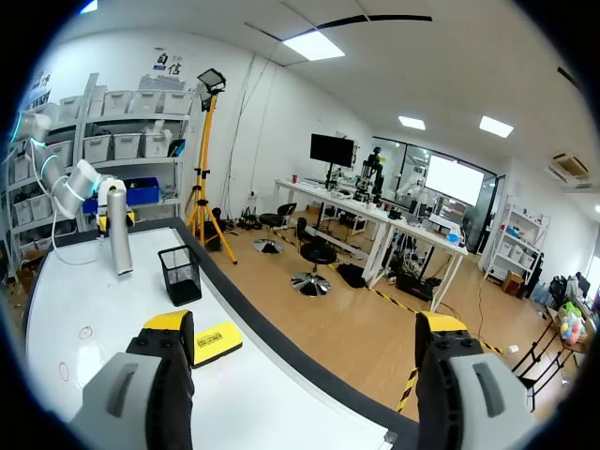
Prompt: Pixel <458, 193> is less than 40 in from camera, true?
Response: nope

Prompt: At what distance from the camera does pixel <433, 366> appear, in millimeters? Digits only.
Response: 47

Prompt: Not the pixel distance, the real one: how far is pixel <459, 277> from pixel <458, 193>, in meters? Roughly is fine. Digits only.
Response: 1.88

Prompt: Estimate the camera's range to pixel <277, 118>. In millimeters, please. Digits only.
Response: 2775

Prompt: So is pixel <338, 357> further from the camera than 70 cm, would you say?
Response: yep

